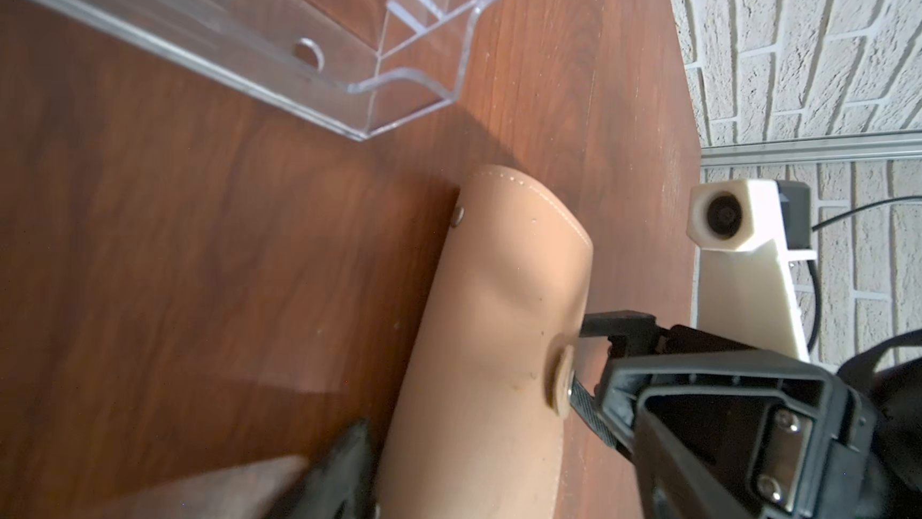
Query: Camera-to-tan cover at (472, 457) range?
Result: Approximately 3.5 inches.
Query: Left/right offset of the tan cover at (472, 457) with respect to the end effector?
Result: 0.3 inches to the left.
